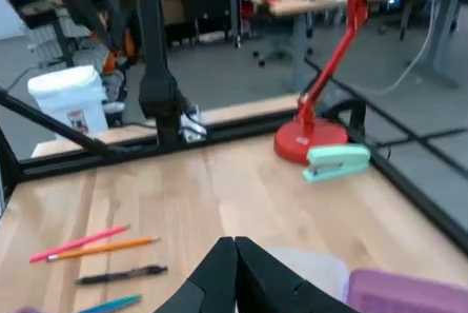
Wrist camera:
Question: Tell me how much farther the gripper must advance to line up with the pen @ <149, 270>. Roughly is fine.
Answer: approx. 33 centimeters

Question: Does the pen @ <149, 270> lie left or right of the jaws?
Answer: left

